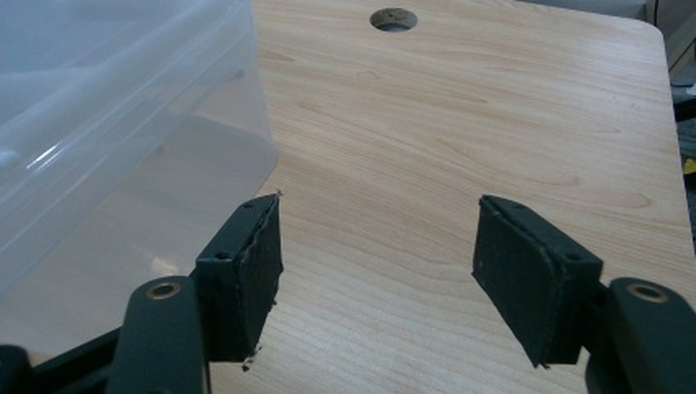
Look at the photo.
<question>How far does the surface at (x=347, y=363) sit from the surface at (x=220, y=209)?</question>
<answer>11.5 cm</answer>
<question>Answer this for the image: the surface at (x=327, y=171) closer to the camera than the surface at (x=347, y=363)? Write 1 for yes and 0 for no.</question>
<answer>0</answer>
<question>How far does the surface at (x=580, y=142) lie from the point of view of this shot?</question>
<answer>26.0 cm</answer>
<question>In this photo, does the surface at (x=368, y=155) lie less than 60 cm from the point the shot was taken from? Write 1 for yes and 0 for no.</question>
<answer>1</answer>
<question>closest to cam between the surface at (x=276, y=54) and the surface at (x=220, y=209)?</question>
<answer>the surface at (x=220, y=209)</answer>
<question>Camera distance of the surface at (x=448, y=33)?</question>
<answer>35.2 cm</answer>
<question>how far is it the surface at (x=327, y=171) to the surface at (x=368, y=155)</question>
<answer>3.3 cm</answer>
